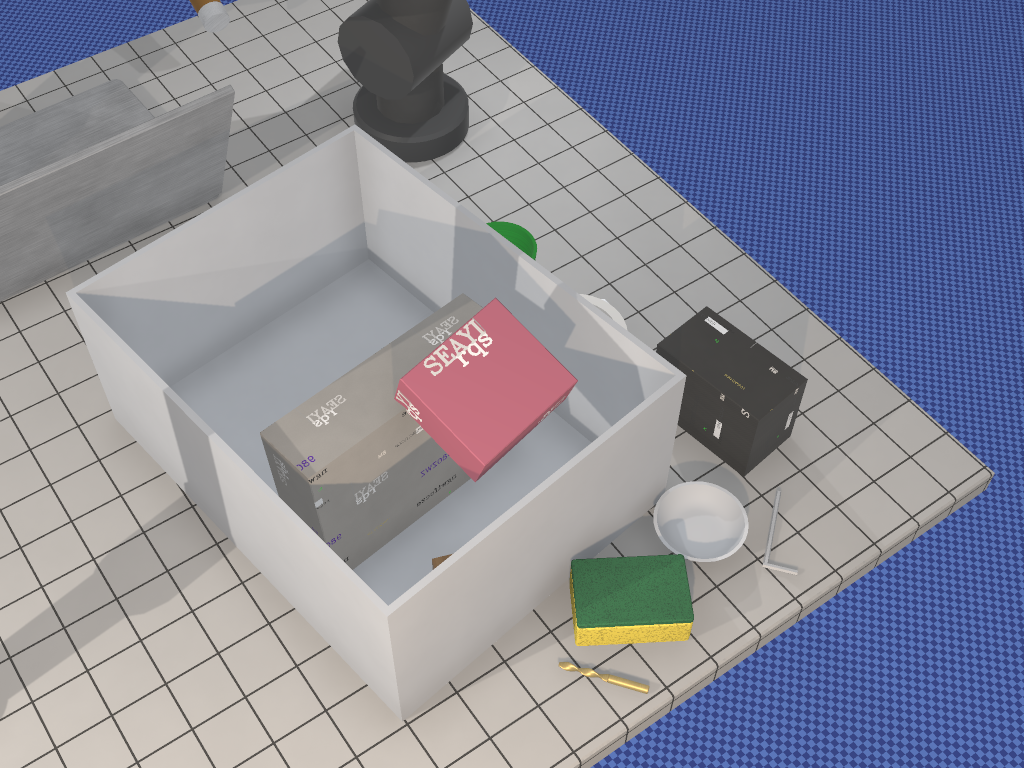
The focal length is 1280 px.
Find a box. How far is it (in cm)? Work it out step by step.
Location: (484, 389)
Endpoints: (431, 436), (536, 339)
Span in pixels = sqrt((536 - 431)^2 + (436 - 339)^2) = 143 px
True span: about 10.9 cm
Depth = focal length * true span / span in pixels = 1280 * 10.9 / 143 = 97.6 cm
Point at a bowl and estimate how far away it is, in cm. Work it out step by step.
Location: (700, 521)
Endpoints: (669, 490), (732, 553)
Span in pixels = sqrt((732 - 669)^2 + (553 - 490)^2) = 89 px
True span: about 7.6 cm
Depth = focal length * true span / span in pixels = 1280 * 7.6 / 89 = 109.3 cm
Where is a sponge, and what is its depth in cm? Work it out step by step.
Location: (630, 600)
Endpoints: (571, 603), (690, 596)
Span in pixels = sqrt((690 - 571)^2 + (603 - 596)^2) = 119 px
True span: about 9.4 cm
Depth = focal length * true span / span in pixels = 1280 * 9.4 / 119 = 101.1 cm
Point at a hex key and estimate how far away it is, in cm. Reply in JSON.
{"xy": [770, 539], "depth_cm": 108.6}
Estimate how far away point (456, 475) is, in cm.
109.8
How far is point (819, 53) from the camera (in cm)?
263.2
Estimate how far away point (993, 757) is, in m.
1.706
